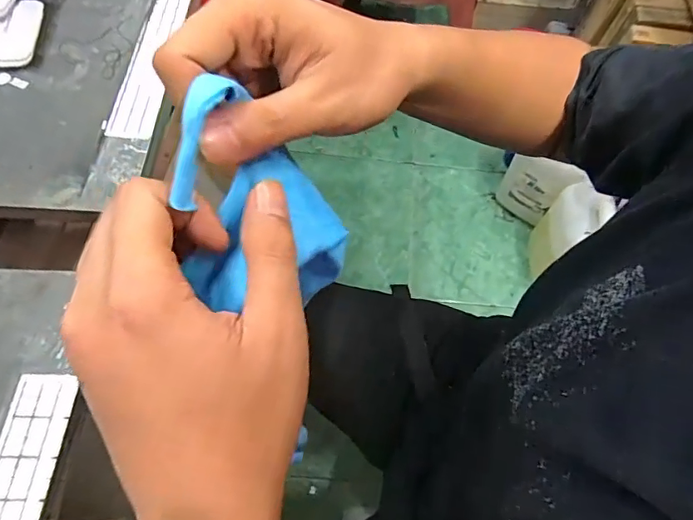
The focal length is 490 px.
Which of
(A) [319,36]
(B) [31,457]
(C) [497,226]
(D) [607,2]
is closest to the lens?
(A) [319,36]

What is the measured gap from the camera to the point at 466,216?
129.8 centimetres

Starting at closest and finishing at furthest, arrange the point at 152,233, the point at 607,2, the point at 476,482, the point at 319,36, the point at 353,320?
the point at 152,233 < the point at 319,36 < the point at 476,482 < the point at 353,320 < the point at 607,2

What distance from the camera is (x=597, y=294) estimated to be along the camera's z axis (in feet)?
0.916

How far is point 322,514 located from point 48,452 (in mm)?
836

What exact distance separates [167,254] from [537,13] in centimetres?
146.3

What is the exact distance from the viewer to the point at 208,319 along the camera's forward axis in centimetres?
18.3

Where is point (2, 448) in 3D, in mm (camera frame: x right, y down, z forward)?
(-183, 100, 290)

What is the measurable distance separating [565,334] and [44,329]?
0.309m

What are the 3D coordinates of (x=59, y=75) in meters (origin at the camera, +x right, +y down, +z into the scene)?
(-0.221, -0.145, 0.393)

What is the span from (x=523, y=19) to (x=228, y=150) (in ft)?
4.674

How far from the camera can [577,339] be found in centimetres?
26.5

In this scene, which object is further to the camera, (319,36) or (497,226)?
(497,226)

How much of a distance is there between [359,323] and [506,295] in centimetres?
69.0

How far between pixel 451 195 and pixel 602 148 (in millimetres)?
986

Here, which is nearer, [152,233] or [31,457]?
[152,233]

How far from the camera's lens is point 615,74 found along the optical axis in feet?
1.027

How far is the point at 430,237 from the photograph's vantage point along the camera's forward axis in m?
1.253

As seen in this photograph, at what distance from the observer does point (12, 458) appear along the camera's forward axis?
0.289 m

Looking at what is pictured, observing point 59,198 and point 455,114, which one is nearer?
point 455,114

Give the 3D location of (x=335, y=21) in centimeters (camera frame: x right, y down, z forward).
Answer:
(-0.4, -10.5, 20.9)

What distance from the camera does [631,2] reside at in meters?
0.886

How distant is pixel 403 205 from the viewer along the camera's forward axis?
1267mm
